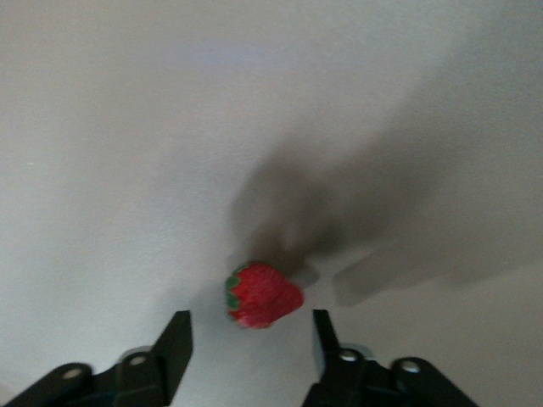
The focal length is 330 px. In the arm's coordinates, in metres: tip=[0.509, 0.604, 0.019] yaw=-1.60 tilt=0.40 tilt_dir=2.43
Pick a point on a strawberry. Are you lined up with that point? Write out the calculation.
Strawberry: pixel (264, 295)
Going straight down, the gripper lands at: (252, 324)
Gap right in the image ≈ 0.006 m
Gap up in the image ≈ 0.017 m
Image right, in the arm's axes = (cos(yaw), sin(yaw)) = (cos(-1.60), sin(-1.60)) = (-0.029, -1.000)
Image up, in the arm's axes = (-sin(yaw), cos(yaw)) = (1.000, -0.029)
Move = gap right * image right + gap up * image up = 0.006 * (-0.029, -1.000) + 0.017 * (1.000, -0.029) = (0.017, -0.006) m
Target = tip + move = (0.509, 0.604) + (0.017, -0.006) = (0.526, 0.598) m
Length of the move = sqrt(0.017^2 + (-0.006)^2) = 0.018 m
Lined up (within 0.02 m)? 0.018 < 0.02, so yes
